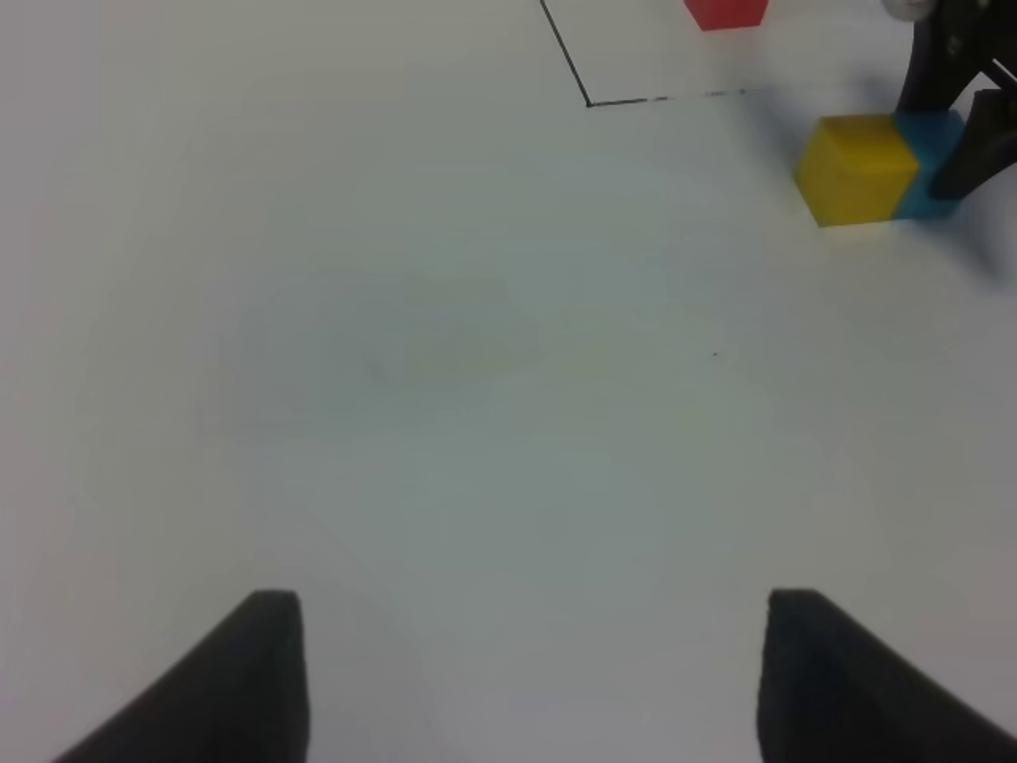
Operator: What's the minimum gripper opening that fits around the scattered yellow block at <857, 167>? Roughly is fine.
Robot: 6 centimetres
